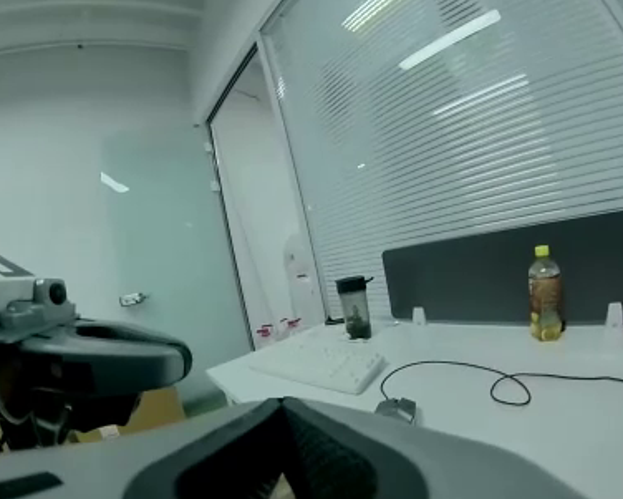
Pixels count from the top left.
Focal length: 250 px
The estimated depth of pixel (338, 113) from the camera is 954 mm.
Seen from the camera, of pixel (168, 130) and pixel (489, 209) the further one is pixel (168, 130).
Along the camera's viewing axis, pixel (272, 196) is 2541 mm out.
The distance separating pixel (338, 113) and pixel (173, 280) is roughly 1484 mm.
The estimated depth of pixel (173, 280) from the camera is 1603 mm.
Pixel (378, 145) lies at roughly 853 mm from the camera.
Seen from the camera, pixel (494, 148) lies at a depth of 590 mm.
